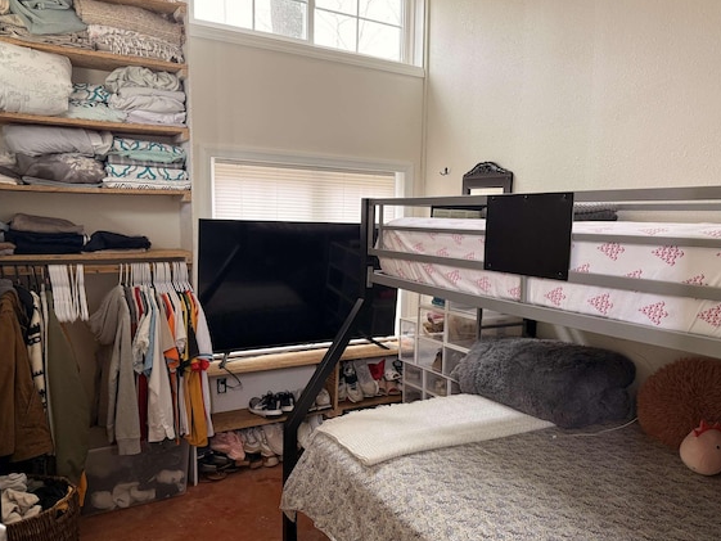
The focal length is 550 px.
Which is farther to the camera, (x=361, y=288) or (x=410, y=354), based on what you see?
(x=410, y=354)

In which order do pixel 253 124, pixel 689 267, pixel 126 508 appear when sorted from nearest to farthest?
pixel 689 267 < pixel 126 508 < pixel 253 124

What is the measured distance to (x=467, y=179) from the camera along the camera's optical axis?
3610 millimetres

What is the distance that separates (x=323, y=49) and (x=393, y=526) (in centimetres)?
290

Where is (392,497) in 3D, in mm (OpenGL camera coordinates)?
(110, -775, -1865)

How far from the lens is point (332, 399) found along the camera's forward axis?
3570 millimetres

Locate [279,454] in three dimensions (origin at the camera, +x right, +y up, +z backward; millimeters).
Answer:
(-499, -1136, -3412)

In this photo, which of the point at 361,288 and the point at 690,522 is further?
the point at 361,288

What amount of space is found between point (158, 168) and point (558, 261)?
2143mm

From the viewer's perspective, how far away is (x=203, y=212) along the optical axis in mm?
3361

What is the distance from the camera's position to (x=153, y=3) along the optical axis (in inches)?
111

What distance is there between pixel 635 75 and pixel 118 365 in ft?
9.29

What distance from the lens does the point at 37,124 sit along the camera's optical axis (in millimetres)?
2694

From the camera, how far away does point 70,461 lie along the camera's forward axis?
2585 millimetres

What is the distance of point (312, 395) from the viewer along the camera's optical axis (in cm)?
263

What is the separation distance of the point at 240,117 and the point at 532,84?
5.67 feet

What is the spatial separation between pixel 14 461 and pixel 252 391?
4.34 ft

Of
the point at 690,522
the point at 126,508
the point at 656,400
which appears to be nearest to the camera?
the point at 690,522

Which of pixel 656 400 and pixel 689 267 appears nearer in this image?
pixel 689 267

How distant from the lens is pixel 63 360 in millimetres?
2547

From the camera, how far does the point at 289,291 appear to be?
3.44 meters

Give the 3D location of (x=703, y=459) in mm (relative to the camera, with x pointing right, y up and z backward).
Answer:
(1265, -697, -1983)

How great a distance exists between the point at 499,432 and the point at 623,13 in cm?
205
